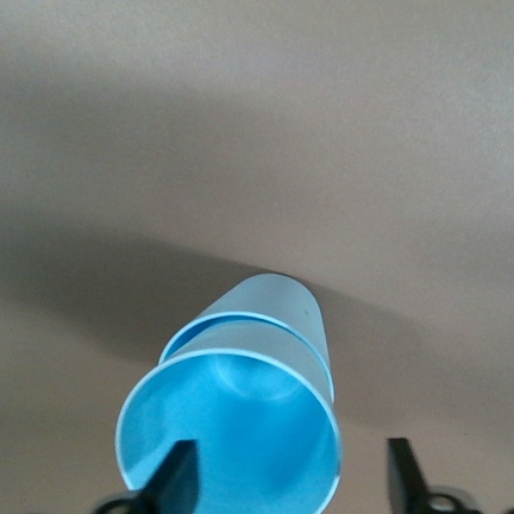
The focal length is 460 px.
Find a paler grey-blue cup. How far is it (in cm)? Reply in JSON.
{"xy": [240, 381], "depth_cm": 25.3}
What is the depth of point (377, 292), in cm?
26.0
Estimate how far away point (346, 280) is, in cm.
25.8
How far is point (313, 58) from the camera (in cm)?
22.1
